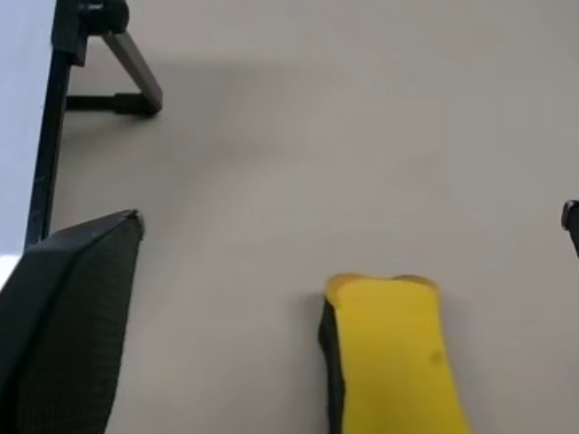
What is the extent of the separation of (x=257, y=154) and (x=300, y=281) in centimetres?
8.3

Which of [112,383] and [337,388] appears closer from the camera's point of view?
[112,383]

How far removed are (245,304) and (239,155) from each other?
0.091 m

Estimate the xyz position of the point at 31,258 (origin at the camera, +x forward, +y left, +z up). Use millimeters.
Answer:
(76, 31, -5)

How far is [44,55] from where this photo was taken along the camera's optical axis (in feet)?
0.660

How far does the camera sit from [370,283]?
22.1cm

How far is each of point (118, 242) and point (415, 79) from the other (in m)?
0.309

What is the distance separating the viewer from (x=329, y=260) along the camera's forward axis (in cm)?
25.2

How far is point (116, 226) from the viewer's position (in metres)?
0.091

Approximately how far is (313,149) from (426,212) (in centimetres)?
6.5

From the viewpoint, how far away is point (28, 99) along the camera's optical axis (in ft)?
0.647

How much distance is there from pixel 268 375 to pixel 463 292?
8.2cm

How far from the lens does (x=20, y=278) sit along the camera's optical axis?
0.239 feet

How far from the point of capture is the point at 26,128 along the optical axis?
19.5 cm

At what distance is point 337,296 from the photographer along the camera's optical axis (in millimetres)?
217

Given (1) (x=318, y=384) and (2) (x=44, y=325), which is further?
(1) (x=318, y=384)

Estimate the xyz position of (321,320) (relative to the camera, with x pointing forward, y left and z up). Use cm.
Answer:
(22.1, -1.1, -3.5)

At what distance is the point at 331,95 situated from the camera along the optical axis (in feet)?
1.147

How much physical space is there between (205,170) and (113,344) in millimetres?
205

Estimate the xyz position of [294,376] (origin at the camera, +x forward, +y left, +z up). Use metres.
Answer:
(0.209, -0.002, -0.051)
